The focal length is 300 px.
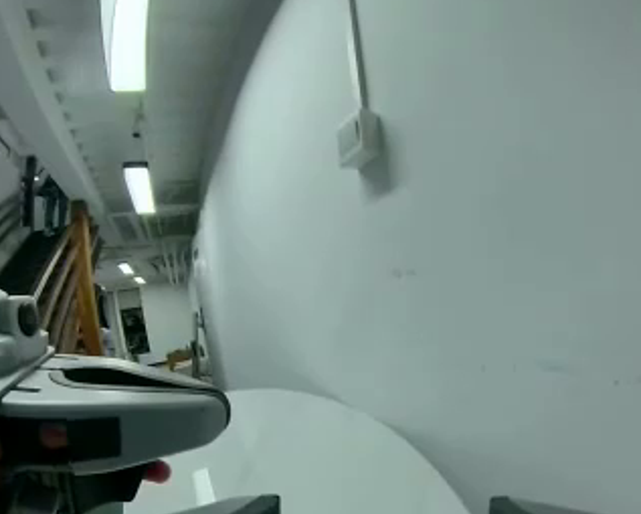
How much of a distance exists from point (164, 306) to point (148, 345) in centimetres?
89.1

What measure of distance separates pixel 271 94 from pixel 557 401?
1.28 m

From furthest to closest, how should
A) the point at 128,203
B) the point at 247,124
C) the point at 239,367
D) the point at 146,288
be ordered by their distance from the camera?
the point at 146,288
the point at 128,203
the point at 239,367
the point at 247,124

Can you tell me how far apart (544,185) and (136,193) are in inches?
127.81

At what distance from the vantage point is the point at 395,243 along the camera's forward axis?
0.55 metres

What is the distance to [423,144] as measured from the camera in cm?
48.6

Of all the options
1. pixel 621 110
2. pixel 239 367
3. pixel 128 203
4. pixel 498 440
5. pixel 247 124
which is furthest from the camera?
pixel 128 203

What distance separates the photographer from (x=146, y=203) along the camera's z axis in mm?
3130

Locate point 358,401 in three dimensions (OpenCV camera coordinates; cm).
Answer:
(8.6, 34.2, 67.0)

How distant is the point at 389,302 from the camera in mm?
565

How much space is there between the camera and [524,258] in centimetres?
32.4

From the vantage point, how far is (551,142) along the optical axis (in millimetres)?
297

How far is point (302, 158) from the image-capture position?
922 millimetres

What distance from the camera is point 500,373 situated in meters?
0.34

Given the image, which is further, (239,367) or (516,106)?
(239,367)

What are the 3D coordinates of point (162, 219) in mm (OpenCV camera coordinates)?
(-2096, -568, 4119)

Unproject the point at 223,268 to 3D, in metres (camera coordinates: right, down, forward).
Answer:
(-0.703, 0.063, 2.259)

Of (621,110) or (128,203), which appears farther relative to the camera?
(128,203)

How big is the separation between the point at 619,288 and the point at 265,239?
1.18 metres

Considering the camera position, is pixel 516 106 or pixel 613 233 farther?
pixel 516 106

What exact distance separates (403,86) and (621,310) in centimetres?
48.9

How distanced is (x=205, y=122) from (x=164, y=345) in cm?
521.3

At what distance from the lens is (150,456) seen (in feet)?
0.37
